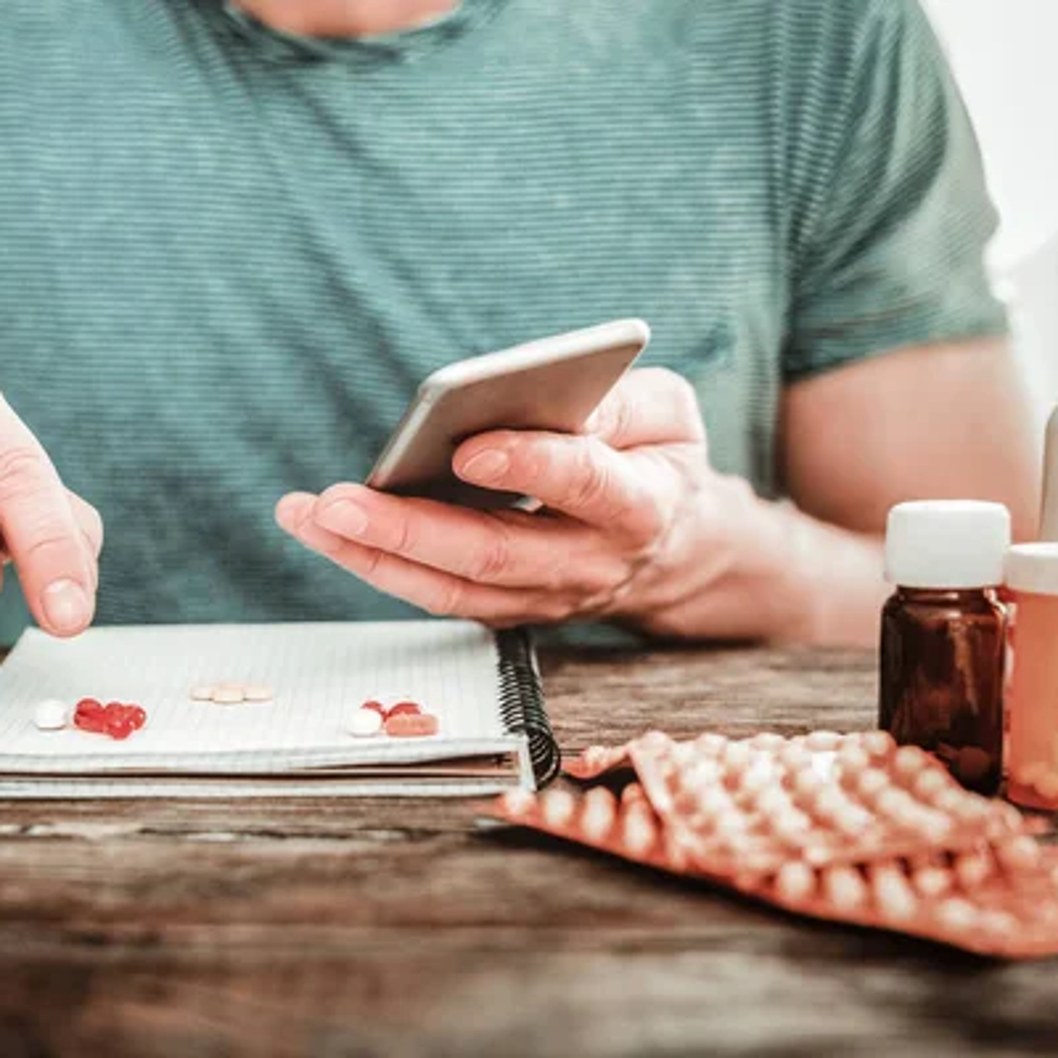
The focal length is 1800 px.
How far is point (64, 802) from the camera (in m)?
0.556
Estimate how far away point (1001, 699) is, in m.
0.561
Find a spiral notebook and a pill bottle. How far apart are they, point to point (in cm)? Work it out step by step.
Spiral notebook: pixel (252, 733), depth: about 59.3 cm
Pill bottle: pixel (948, 636), depth: about 56.2 cm
Gap in the image plane: about 22.3 cm
Depth gap = 59.3 - 56.2 = 3.1 cm
Distance = sqrt(gap in the image plane^2 + depth gap^2) = sqrt(22.3^2 + 3.1^2) = 22.5 cm
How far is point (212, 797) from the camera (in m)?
0.557
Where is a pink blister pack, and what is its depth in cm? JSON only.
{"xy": [853, 839], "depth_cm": 49.1}
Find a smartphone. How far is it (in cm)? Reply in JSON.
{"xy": [503, 403], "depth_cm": 61.4}
